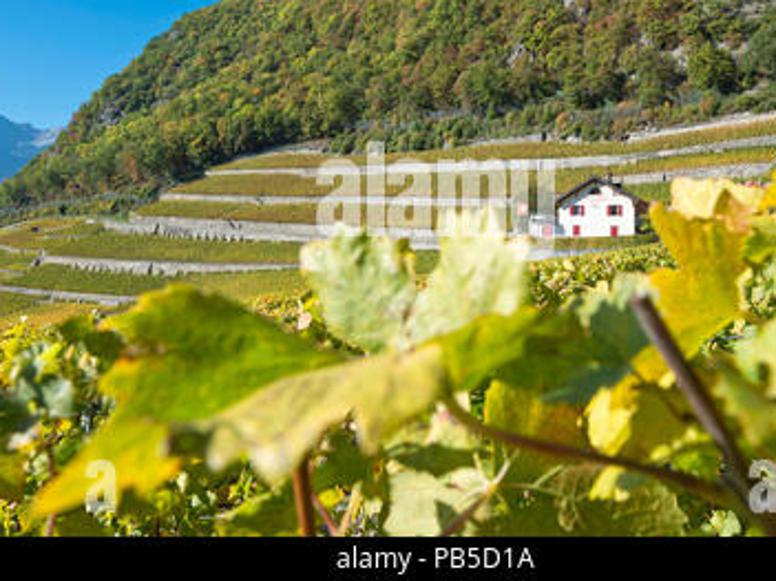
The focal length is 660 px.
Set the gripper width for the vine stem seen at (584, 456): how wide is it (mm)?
Maybe 5 millimetres.

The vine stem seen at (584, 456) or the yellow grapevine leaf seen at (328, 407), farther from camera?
The farther one is the vine stem.

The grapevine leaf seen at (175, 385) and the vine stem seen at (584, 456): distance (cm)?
They're about 19.1 centimetres apart.

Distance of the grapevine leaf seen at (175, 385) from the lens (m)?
It's about 0.301 metres away.

